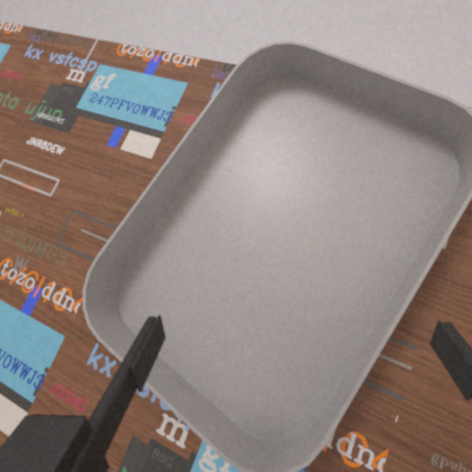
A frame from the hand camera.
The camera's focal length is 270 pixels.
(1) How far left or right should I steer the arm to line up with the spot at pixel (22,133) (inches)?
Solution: 11.4 inches to the left
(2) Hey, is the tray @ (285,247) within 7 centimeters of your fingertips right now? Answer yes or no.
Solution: No
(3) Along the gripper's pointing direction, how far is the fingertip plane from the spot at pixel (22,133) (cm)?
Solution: 24.0 centimeters
